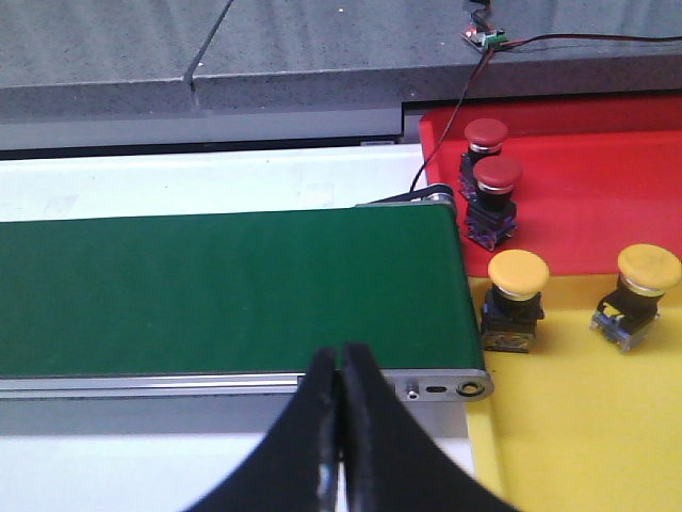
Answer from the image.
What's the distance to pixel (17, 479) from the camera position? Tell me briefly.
34.9 centimeters or so.
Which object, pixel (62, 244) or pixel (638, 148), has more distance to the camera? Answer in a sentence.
The more distant is pixel (638, 148).
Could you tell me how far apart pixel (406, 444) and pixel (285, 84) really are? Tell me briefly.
Close to 50.9 centimeters.
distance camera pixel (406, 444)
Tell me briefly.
Maybe 7.5 centimeters.
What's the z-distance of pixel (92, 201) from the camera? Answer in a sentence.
The depth is 56.6 centimeters.
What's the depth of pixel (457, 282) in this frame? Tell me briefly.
35.0 centimeters from the camera.
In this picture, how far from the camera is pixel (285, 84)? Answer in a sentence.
It's 54.2 centimeters away.
